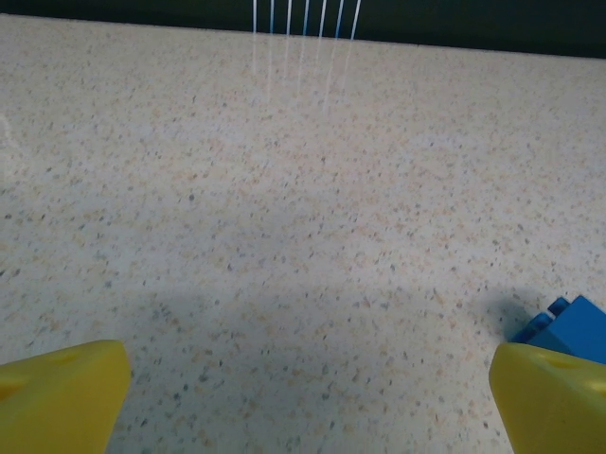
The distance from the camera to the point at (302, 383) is 6.4 inches.
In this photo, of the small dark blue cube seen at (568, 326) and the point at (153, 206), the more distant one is the point at (153, 206).
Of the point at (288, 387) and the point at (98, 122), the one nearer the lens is the point at (288, 387).
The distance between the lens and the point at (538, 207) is 10.0 inches.
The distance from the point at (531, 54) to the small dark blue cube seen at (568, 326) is 15.7 inches.
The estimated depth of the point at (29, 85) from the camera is 11.3 inches.
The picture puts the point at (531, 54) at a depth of 17.0 inches.
